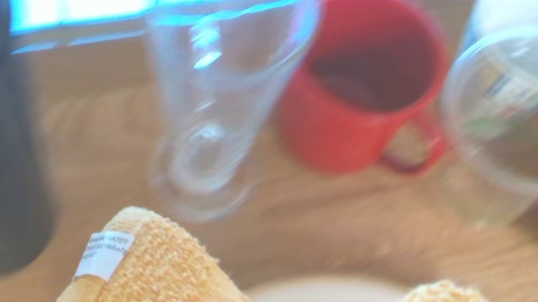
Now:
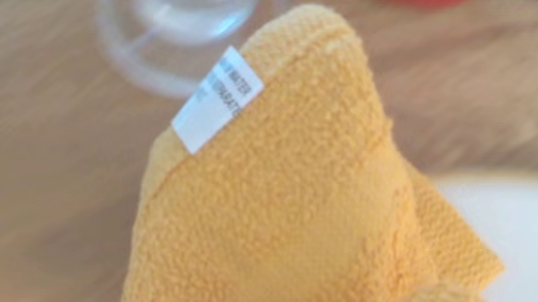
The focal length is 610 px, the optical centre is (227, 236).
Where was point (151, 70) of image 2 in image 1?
[176, 205]
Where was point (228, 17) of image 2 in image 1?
[216, 182]
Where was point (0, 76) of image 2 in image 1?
[96, 205]
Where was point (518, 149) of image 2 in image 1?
[376, 260]
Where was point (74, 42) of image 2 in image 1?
[135, 187]
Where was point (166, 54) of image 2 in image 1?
[185, 196]
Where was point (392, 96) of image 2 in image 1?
[308, 225]
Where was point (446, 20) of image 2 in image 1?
[346, 181]
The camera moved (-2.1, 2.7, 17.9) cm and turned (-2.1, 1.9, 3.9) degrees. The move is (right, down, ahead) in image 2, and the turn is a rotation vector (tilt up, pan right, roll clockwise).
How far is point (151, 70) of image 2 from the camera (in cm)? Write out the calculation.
Match in image 1: (176, 205)
Lens distortion: small
With the camera's turn undone = (176, 205) rotated by (2.1, -1.9, -3.9) degrees = (153, 187)
Parallax in y = 187 − 70 = 117 px
Pixels from centre = 187 − 236 = -49 px
Depth = (focal length × move down − pixels from centre × move ahead) / parallax = (610 × 2.7 − (-49) × 17.9) / 117 = (1647 − (-877.1)) / 117 = 2524.1 / 117 = 21.6 cm
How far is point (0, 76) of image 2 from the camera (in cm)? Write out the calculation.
Match in image 1: (96, 205)
Lens distortion: small
With the camera's turn undone = (96, 205) rotated by (2.1, -1.9, -3.9) degrees = (72, 192)
Parallax in y = 192 − 76 = 116 px
Pixels from centre = 192 − 236 = -44 px
Depth = (focal length × move down − pixels from centre × move ahead) / parallax = (610 × 2.7 − (-44) × 17.9) / 116 = (1647 − (-787.6)) / 116 = 2434.6 / 116 = 21.0 cm
